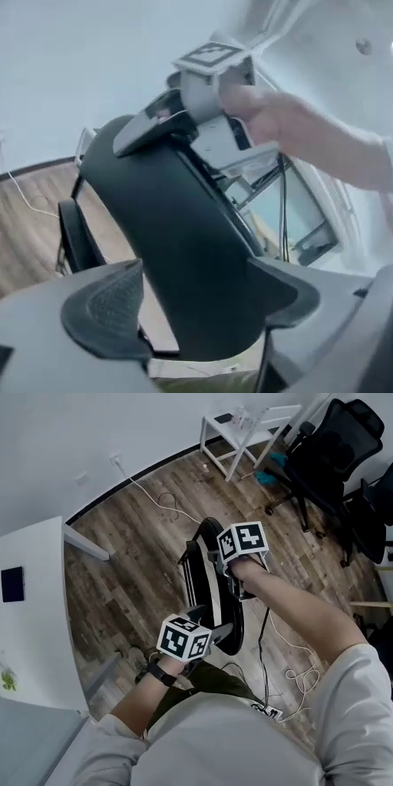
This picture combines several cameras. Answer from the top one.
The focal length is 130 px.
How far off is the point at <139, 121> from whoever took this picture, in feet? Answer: Approx. 0.5 feet
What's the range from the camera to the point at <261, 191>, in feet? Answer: Approx. 7.6 feet
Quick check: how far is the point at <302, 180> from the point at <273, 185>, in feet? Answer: Approx. 2.1 feet
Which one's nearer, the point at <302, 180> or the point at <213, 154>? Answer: The point at <213, 154>
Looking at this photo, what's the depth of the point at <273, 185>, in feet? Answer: Approx. 7.4 feet
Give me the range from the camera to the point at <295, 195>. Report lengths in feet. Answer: Approx. 7.5 feet
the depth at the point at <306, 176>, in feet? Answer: Approx. 6.7 feet
